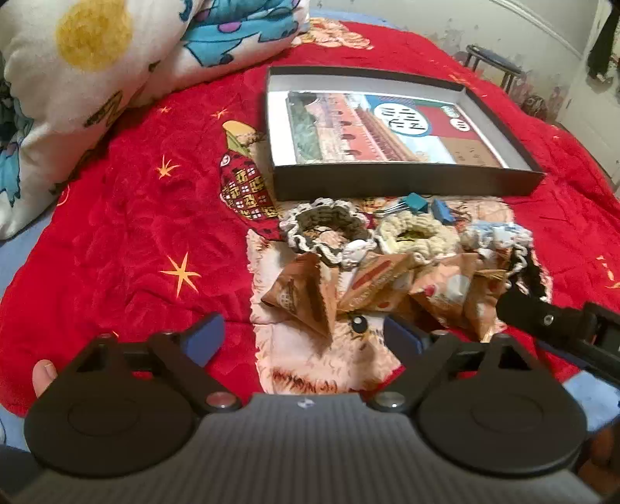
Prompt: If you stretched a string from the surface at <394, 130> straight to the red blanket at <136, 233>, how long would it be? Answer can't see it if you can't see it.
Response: approx. 29.4 cm

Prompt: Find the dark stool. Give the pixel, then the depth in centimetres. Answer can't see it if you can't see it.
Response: <496, 59>, 90.9 cm

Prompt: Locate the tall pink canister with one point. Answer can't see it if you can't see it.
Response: can't see it

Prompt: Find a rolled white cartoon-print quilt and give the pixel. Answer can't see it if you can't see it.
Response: <97, 78>

